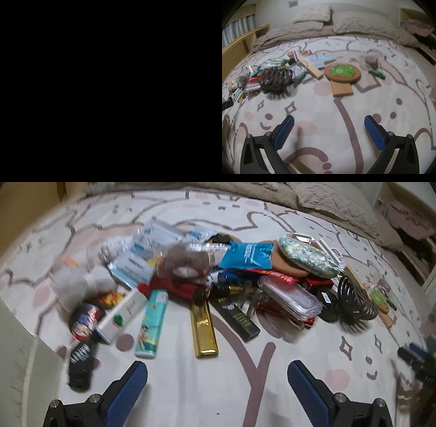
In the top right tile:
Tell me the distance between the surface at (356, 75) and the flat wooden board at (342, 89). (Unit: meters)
0.053

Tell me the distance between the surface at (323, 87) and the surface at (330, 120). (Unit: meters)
0.079

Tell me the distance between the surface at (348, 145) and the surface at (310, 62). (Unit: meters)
0.210

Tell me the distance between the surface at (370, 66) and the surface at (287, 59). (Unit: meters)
0.264

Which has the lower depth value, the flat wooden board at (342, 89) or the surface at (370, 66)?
flat wooden board at (342, 89)

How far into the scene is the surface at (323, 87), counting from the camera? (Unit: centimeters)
18.2

